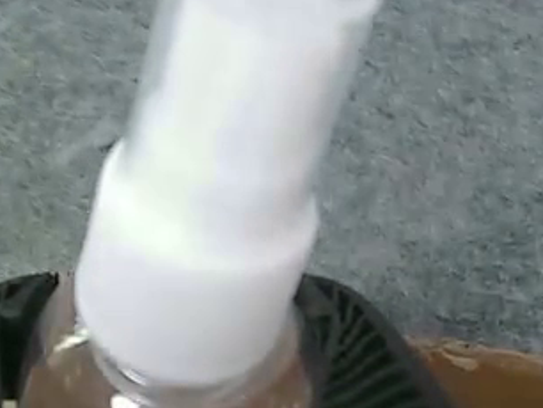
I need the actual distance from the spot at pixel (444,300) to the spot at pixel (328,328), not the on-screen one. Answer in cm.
It's about 25.9 cm.
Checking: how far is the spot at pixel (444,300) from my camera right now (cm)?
Around 36.3 cm.
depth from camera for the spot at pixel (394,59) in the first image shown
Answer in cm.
Roughly 43.3 cm.
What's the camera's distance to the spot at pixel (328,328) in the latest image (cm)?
11.3 cm.
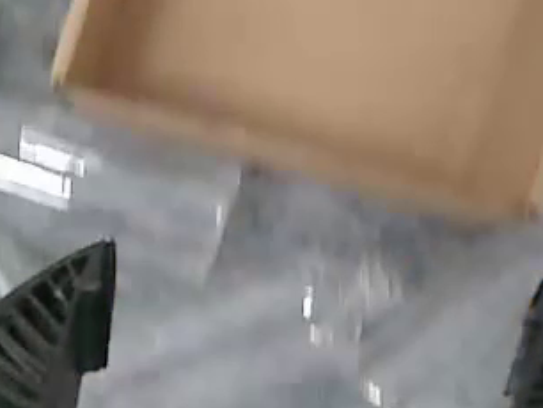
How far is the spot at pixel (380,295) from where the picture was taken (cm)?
29.2 cm, roughly.
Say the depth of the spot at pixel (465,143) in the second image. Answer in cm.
30.3 cm from the camera.
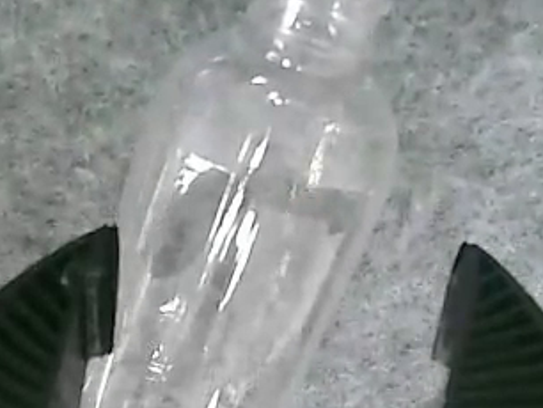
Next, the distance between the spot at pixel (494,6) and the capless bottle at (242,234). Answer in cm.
Somewhere around 6.5 cm.
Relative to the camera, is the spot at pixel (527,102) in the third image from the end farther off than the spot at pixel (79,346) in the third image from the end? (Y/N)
Y
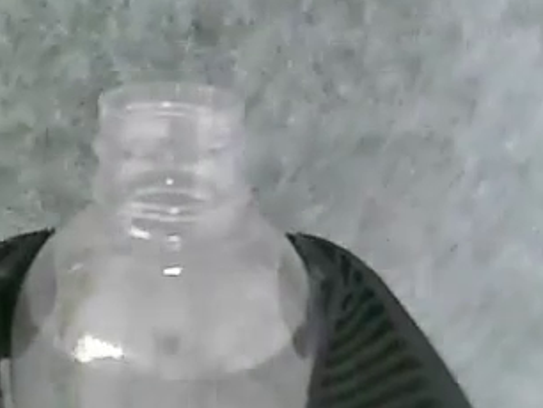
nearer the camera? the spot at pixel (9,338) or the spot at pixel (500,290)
The spot at pixel (9,338), by the look of it.
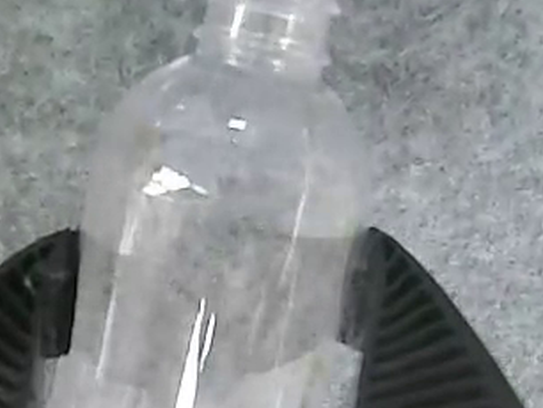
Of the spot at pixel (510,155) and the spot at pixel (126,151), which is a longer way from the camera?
The spot at pixel (510,155) is the more distant one.
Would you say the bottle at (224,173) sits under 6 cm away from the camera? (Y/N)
N
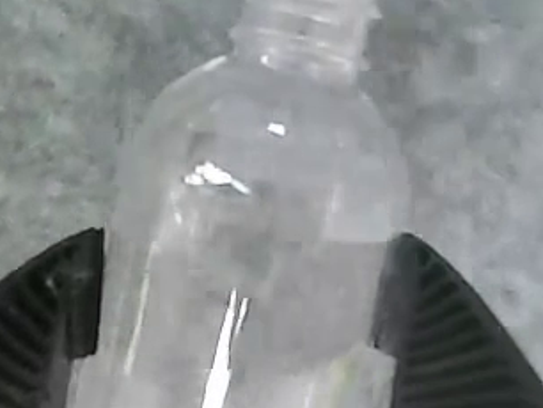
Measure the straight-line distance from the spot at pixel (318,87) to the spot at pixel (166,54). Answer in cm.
About 2.7 cm.
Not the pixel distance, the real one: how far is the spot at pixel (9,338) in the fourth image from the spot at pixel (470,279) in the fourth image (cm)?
Just about 9.2 cm.
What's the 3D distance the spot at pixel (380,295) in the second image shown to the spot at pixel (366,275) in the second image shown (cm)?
About 0.8 cm.
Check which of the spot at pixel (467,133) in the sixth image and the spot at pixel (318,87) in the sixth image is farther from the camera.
It would be the spot at pixel (467,133) in the sixth image.
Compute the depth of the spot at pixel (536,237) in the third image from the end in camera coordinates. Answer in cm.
About 16.6 cm.
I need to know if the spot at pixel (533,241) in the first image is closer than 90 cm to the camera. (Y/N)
Y
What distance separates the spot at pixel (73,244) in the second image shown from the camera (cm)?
It's about 28.7 cm away.
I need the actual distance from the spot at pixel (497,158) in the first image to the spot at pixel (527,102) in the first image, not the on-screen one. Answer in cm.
It's about 4.1 cm.
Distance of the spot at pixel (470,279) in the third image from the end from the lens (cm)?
16.4 cm, roughly.
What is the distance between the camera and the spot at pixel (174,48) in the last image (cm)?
Maybe 14.0 cm.
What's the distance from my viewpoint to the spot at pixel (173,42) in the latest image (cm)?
The depth is 13.9 cm.
